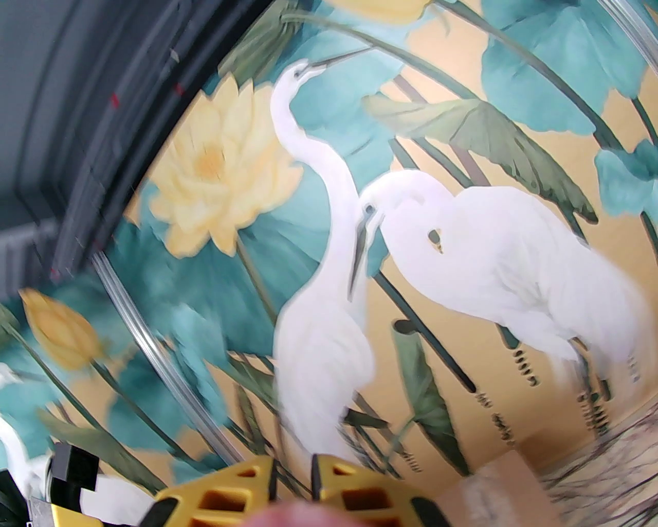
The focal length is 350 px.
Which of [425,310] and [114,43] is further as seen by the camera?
[114,43]

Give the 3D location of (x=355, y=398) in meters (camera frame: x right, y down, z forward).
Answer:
(0.104, 0.228, 0.565)

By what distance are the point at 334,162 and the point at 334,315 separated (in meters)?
0.236

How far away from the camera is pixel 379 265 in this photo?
0.491 metres

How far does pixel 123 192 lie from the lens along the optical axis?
8.317 feet

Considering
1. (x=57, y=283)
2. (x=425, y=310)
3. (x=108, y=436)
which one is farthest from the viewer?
(x=57, y=283)

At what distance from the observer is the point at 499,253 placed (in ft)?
1.306

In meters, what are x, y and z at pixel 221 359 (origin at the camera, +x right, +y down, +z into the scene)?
(-0.159, 0.198, 0.712)

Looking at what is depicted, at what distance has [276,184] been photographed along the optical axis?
54.4cm

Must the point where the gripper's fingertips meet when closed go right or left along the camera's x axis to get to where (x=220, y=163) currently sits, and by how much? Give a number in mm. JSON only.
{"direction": "left", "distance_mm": 137}

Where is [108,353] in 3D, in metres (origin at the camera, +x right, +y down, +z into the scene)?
(-0.464, 0.215, 0.742)

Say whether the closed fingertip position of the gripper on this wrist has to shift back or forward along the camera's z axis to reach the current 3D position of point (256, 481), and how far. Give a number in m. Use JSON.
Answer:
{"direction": "back", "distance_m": 0.022}

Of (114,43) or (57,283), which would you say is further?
(114,43)

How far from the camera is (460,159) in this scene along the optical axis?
0.396 meters

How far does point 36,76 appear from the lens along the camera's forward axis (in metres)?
1.666

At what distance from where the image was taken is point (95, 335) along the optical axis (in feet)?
2.443

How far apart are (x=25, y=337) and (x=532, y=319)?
3.264ft

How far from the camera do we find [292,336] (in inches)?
23.65

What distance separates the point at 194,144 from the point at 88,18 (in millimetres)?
2250

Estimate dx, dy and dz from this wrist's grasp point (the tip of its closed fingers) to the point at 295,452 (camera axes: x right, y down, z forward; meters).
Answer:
(-0.004, 0.360, 0.590)

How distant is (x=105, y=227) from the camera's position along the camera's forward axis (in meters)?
2.748

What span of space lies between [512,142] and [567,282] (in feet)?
0.664

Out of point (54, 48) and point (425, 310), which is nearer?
point (425, 310)

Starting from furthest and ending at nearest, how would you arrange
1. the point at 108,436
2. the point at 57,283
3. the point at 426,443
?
1. the point at 57,283
2. the point at 108,436
3. the point at 426,443

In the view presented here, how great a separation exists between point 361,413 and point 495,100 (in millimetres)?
545

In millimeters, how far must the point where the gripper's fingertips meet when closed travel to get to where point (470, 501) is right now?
380

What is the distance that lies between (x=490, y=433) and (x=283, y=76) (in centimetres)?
67.2
